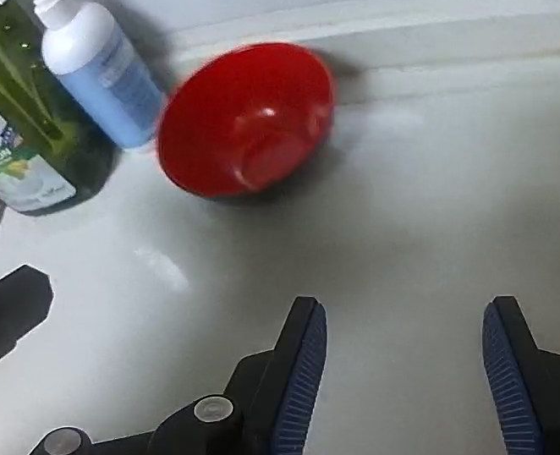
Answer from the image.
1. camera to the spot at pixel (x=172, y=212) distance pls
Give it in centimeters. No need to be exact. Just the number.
38
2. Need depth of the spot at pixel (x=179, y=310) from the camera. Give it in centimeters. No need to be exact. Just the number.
34
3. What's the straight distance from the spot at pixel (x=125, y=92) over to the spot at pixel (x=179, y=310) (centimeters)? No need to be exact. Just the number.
16
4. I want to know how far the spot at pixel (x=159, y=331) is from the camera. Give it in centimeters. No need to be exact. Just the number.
34
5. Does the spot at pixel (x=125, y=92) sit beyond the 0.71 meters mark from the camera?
No
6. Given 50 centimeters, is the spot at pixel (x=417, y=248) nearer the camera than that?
Yes
